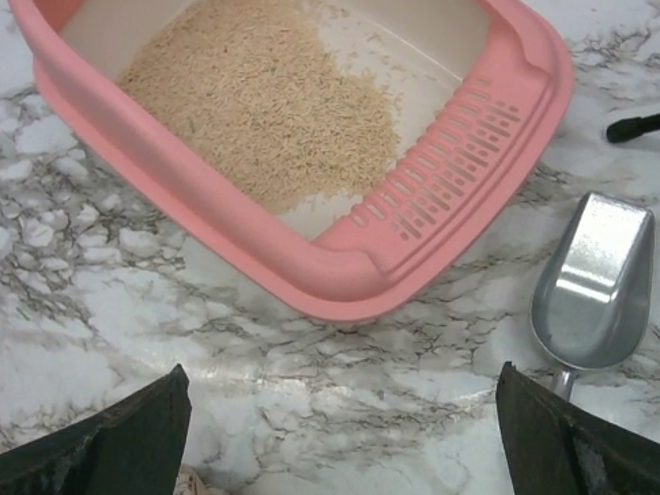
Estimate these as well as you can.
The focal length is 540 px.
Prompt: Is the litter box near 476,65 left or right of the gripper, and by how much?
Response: Right by 8.8 cm

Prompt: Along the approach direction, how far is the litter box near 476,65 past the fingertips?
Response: 29.8 cm

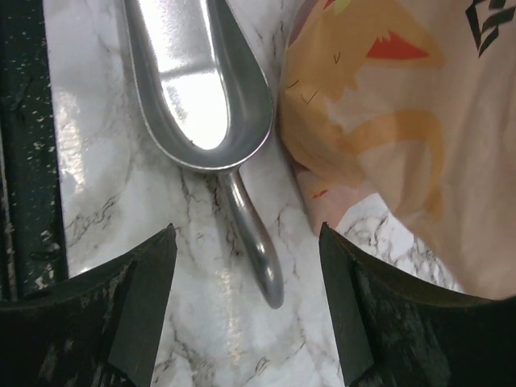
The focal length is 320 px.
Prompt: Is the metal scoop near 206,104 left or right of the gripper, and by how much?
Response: Left by 3.2 cm

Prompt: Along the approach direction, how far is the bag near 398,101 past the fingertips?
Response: 3.5 cm

